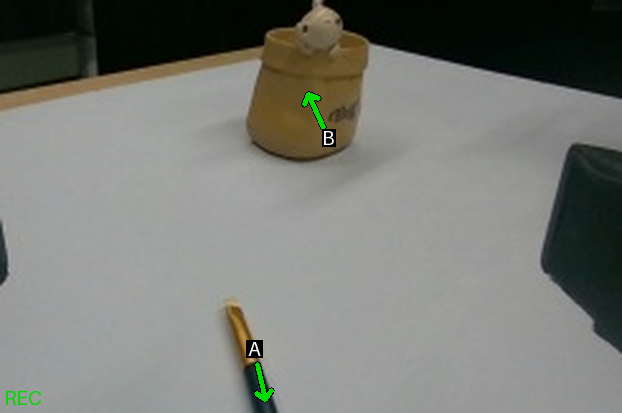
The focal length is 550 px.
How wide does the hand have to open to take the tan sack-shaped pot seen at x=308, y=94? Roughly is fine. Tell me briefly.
It measures about 7 centimetres.
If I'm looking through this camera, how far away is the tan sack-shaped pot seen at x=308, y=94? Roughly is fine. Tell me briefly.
37 centimetres, roughly.
